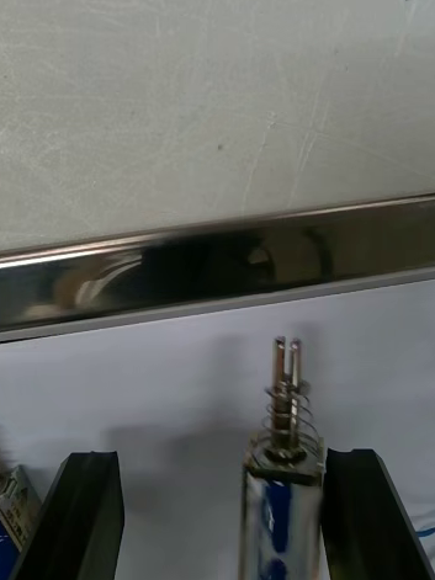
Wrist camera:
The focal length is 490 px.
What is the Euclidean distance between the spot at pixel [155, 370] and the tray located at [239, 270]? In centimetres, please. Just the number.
2.9
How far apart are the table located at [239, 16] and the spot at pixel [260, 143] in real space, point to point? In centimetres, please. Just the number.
2.6
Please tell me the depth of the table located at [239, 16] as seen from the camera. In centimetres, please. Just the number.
9.2
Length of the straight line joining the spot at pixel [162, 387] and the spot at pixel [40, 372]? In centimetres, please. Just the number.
2.6
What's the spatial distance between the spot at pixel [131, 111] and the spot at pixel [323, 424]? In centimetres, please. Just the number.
8.2
